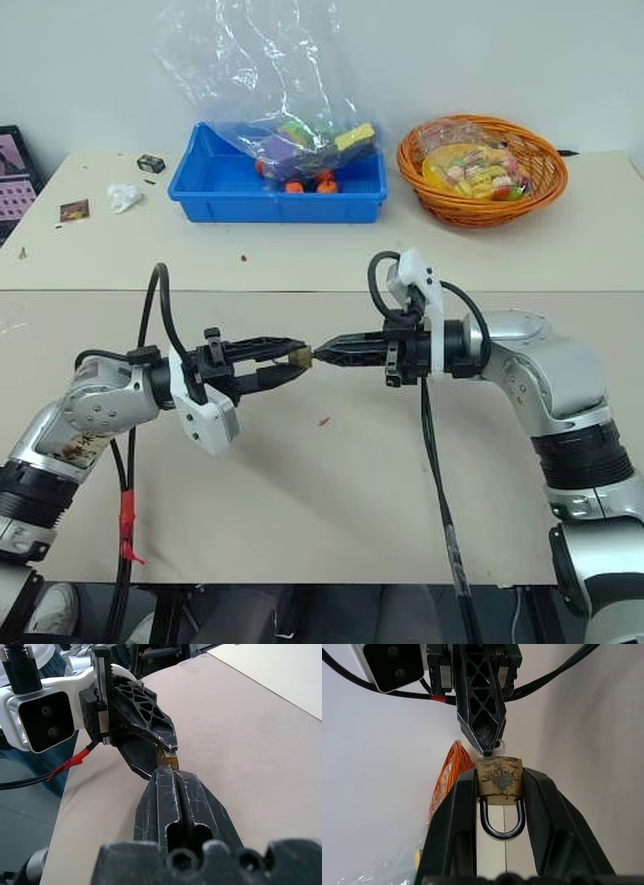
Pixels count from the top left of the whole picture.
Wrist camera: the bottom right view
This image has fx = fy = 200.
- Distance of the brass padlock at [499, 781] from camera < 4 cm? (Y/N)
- N.
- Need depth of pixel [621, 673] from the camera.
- That's 19.8 cm.
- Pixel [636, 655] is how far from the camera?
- Estimated at 18.8 cm.
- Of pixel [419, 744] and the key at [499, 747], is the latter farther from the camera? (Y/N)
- N.
